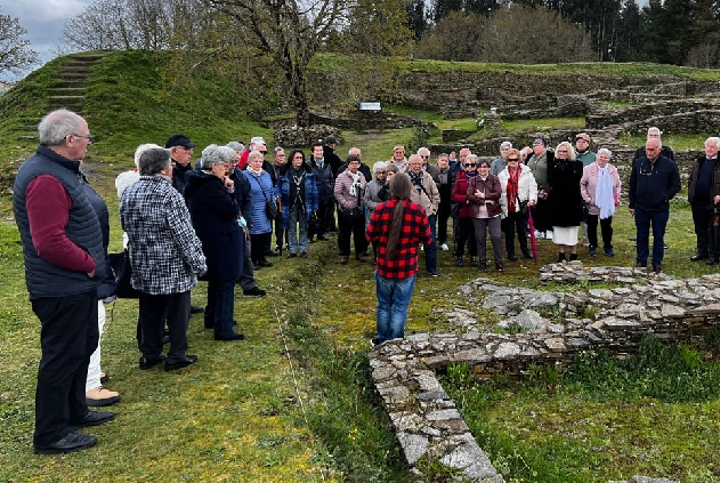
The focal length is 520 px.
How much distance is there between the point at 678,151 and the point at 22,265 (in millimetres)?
18085

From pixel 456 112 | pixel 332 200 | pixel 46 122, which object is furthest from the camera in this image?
pixel 456 112

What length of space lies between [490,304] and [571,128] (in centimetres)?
1719

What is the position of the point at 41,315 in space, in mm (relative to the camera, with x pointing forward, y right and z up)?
(3669, -2235, -521)

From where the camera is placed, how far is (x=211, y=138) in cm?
2308

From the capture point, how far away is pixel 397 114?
30659 mm

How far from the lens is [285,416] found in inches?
167

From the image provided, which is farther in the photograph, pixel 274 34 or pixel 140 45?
pixel 140 45

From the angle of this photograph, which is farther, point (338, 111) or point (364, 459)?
point (338, 111)

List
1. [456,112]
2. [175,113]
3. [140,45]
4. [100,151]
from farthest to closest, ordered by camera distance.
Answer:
[140,45]
[456,112]
[175,113]
[100,151]

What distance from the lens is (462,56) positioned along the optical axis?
5644 centimetres

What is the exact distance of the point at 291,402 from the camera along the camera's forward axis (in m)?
4.48

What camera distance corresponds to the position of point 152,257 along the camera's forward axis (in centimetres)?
470

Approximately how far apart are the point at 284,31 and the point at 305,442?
1930 cm

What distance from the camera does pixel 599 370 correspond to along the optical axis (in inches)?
234

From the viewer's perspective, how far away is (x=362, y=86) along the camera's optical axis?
21658 millimetres

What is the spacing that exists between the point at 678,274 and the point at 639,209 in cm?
130

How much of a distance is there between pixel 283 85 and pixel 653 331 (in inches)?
880

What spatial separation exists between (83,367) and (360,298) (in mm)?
4777

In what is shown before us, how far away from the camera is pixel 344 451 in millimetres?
3929

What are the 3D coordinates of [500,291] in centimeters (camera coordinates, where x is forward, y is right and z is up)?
(807, 217, -78)

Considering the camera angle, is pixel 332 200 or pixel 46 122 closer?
pixel 46 122

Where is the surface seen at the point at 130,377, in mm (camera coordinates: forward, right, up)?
(4996, -2192, -1298)
